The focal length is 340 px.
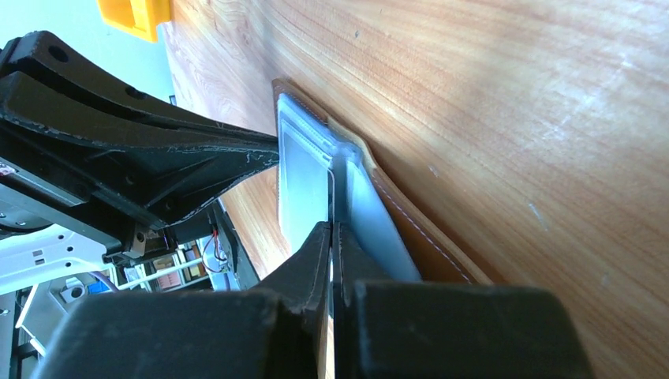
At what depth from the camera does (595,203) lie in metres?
0.070

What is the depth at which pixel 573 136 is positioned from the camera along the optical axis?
0.230 ft

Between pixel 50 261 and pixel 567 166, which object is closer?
pixel 567 166

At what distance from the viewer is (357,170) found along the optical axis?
13.2 centimetres

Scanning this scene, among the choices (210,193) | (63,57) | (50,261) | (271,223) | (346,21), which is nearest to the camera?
(346,21)

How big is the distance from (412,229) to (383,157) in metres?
0.029

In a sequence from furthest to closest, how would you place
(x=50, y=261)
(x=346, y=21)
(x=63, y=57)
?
(x=50, y=261) > (x=63, y=57) > (x=346, y=21)

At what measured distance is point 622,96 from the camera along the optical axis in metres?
0.061

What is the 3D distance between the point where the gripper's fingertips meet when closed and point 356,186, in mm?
28

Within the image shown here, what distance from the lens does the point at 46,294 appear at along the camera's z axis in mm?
804

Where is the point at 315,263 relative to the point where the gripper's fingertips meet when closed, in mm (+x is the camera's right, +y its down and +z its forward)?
(2, 3, -56)

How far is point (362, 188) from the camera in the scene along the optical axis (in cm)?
13.2

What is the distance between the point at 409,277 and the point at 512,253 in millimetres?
39

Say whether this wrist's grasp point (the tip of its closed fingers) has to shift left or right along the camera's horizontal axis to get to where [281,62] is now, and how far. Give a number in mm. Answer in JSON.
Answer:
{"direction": "left", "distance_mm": 22}

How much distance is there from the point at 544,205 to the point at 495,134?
21 millimetres

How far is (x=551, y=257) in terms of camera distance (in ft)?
0.266

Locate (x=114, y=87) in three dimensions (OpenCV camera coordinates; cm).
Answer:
(-10.4, -4.8, 16.1)

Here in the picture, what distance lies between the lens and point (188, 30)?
37.1 cm

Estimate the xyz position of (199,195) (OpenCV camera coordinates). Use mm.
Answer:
(-79, 5, 201)

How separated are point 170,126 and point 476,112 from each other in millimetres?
145

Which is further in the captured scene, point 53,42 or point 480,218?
point 53,42

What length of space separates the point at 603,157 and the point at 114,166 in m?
0.187

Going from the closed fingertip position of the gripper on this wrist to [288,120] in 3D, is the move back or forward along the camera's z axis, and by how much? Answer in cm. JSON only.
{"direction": "forward", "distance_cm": 2.3}

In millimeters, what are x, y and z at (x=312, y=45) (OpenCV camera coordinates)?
(-9, -64, 152)

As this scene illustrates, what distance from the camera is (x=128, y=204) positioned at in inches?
6.76

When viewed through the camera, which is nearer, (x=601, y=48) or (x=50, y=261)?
(x=601, y=48)

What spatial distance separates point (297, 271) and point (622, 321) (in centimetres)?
7.3
